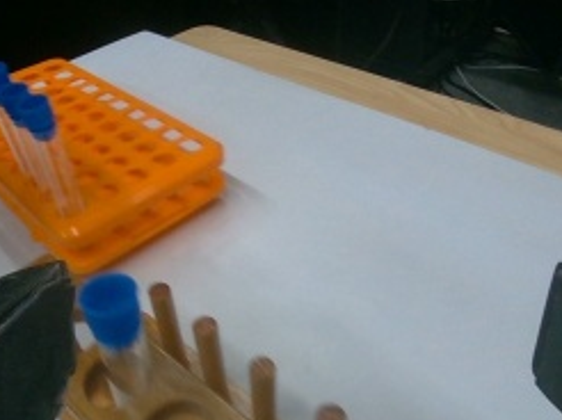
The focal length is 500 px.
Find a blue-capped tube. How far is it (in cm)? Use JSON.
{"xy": [106, 295], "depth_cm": 13.7}
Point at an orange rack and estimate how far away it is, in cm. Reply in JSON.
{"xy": [145, 158], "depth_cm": 32.8}
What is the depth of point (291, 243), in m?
0.327
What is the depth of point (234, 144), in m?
0.419
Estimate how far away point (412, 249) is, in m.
0.316
